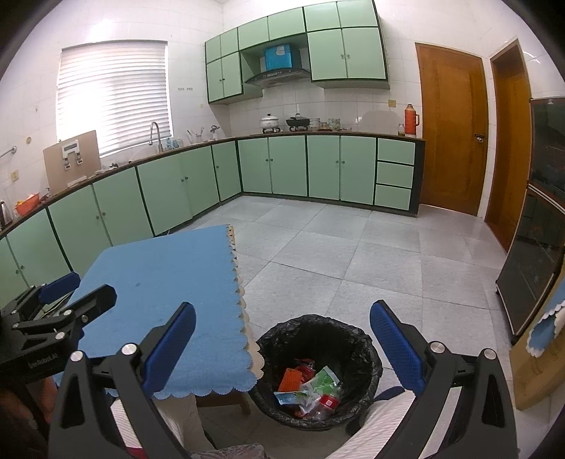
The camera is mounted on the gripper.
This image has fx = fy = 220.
Relative to the camera, is the surface at (424, 234) nearer than the surface at (355, 160)? (yes/no) yes
Of the surface at (238, 297) and the surface at (415, 286), which sits deeper in the scene? Answer in a sentence. Of the surface at (238, 297) and the surface at (415, 286), the one farther from the camera is the surface at (415, 286).
What depth does the camera see the surface at (358, 300) at, in cm? Answer in a sentence. In this image, the depth of the surface at (358, 300) is roughly 105.3 cm.
Could you estimate how much farther the surface at (215, 196) is from the camera than the surface at (175, 274), in cm? Answer in a sentence. The surface at (215, 196) is more remote from the camera than the surface at (175, 274) by 188.8 cm.
